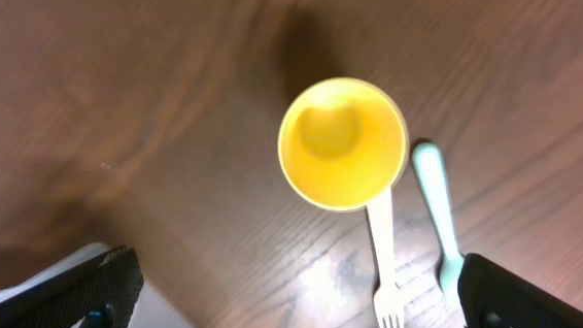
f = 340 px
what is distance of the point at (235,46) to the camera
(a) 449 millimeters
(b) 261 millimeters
(b)
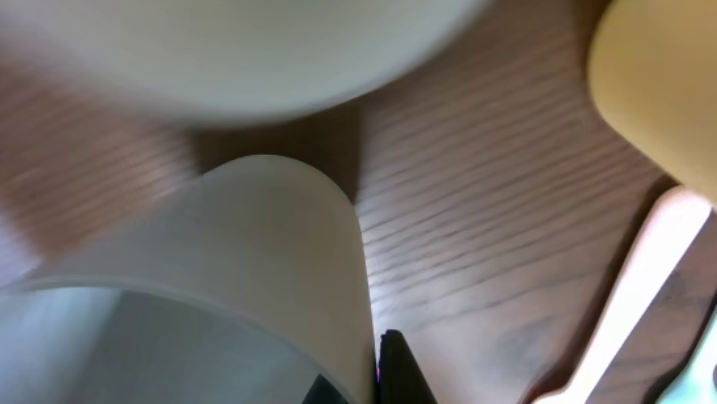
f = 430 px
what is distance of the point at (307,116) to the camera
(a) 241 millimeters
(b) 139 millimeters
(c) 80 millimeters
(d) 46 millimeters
(b)
